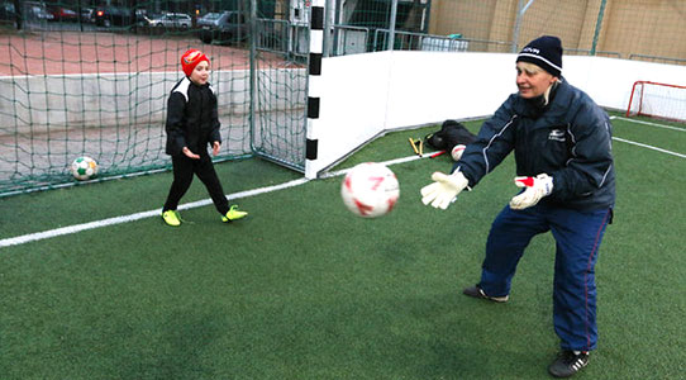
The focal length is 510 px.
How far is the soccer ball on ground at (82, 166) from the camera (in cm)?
563.7
